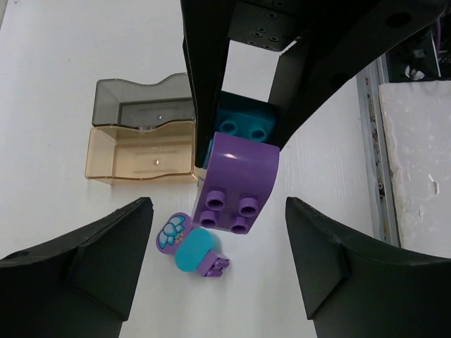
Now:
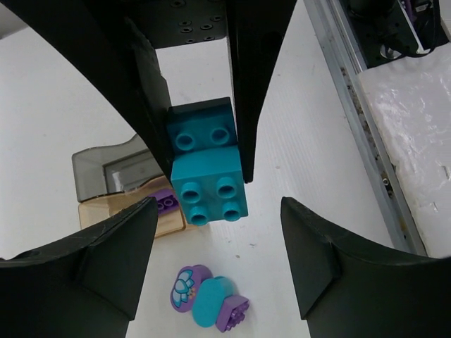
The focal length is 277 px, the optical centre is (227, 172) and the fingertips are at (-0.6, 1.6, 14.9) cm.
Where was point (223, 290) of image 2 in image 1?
[210, 242]
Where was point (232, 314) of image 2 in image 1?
[215, 262]
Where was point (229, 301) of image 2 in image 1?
[214, 252]
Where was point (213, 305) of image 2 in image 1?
[197, 254]
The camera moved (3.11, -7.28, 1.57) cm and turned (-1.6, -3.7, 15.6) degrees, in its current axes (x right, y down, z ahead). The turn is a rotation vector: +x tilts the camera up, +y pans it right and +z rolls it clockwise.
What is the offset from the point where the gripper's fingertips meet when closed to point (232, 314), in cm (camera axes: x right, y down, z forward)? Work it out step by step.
Match in image 1: (215, 262)
Lens distortion: small
Without the rotation = (215, 262) rotated by (1.6, 3.7, -15.6) degrees = (256, 251)
Shift in y = 251 - 314 = -63 px
Pixels from centre = 251 - 172 = 79 px
Depth = (focal length · move down - pixels from centre · move ahead) / shift = (277 · (-7.28) - 79 · 1.57) / (-63) = (-2016.56 - 124.03) / (-63) = -2140.59 / (-63) = 34.0 cm
Right of the camera ≈ 0.6 cm
Down from the camera ≈ 17.6 cm
From the fingertips = (right, down, depth) - fingertips = (0.6, 17.6, 34.0) - (-0.6, 1.6, 14.9) = (1.2, 16.0, 19.1) cm
Would closing now pinch that exact spot? no
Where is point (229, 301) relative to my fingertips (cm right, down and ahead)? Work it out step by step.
Match in image 1: (214, 252)
Lens distortion: small
Without the rotation = (214, 252) rotated by (1.6, 3.7, -15.6) degrees = (253, 242)
Shift in y = 242 - 301 = -59 px
Pixels from centre = 242 - 172 = 70 px
Depth = (focal length · move down - pixels from centre · move ahead) / shift = (277 · (-7.28) - 70 · 1.57) / (-59) = (-2016.56 - 109.9) / (-59) = -2126.46 / (-59) = 36.0 cm
Right of the camera = (x - centre x) · depth / focal length = (229 - 227) · 36.0 / 277 = 0.3 cm
Down from the camera = (y - centre y) · depth / focal length = (301 - 172) · 36.0 / 277 = 16.8 cm
From the fingertips = (right, down, depth) - fingertips = (0.3, 16.8, 36.0) - (-0.6, 1.6, 14.9) = (0.9, 15.2, 21.1) cm
Would closing now pinch that exact spot? no
